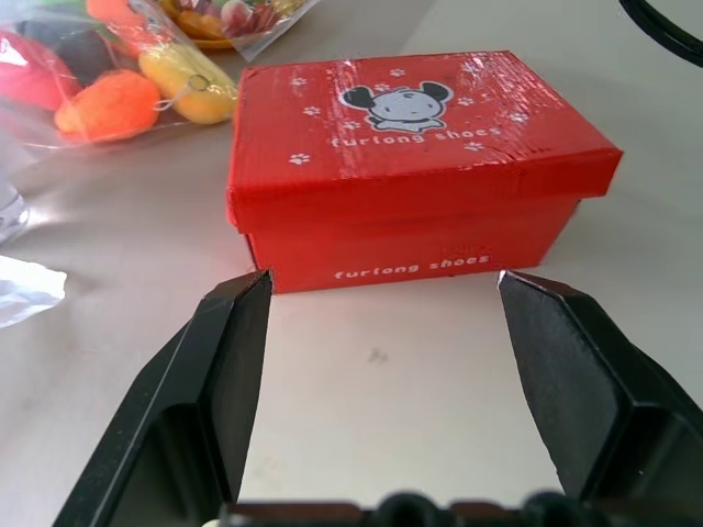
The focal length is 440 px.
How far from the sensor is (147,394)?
61 millimetres

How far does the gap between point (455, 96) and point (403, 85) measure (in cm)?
3.4

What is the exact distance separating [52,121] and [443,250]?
293 mm

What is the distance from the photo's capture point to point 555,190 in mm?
220

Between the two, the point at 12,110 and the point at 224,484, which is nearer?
the point at 224,484

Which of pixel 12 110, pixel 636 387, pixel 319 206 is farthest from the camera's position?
pixel 12 110

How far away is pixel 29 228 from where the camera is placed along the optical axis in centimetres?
28.7

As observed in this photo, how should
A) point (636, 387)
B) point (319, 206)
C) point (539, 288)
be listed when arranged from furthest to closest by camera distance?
1. point (319, 206)
2. point (539, 288)
3. point (636, 387)

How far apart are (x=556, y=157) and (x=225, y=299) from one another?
18.9cm

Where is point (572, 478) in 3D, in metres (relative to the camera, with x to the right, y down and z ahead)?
(0.036, 0.036, 0.071)

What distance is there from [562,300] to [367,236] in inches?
6.20

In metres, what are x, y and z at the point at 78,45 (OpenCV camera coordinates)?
(-0.209, -0.168, 0.322)

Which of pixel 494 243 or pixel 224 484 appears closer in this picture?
pixel 224 484

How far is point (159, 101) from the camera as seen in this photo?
325 millimetres

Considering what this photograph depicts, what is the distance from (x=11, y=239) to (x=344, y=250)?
0.23 meters

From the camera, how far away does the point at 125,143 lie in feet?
1.10

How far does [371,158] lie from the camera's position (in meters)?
0.21

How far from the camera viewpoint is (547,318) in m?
0.08

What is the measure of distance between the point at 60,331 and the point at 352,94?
0.22 m

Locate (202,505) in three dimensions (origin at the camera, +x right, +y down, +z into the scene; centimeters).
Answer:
(-2.3, 3.7, 6.6)

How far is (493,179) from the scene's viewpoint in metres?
0.21

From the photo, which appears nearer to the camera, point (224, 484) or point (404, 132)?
point (224, 484)

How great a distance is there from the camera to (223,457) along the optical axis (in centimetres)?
6.5
